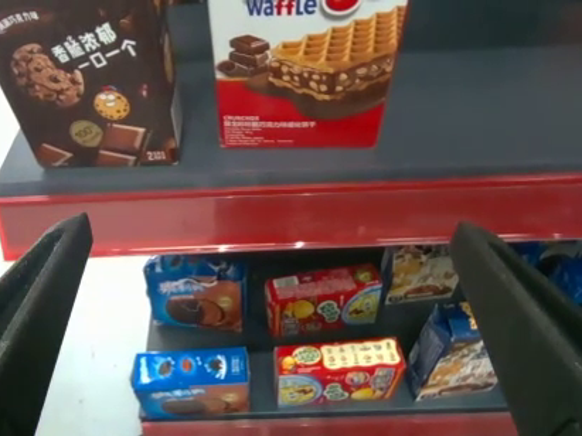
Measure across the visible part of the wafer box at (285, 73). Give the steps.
Physical size ~ 8.8 cm
Opposite edges: (215, 73), (391, 73)
Size in the image = 391 - 215 = 176 px
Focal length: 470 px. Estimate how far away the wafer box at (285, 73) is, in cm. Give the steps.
Distance = focal length * physical size / size in the image = 470 * 8.8 / 176 = 23.5 cm
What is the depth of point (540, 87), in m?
0.314
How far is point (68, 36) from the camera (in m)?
0.204
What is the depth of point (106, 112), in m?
0.235
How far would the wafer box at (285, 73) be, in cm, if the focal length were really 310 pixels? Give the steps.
Distance = focal length * physical size / size in the image = 310 * 8.8 / 176 = 15.5 cm
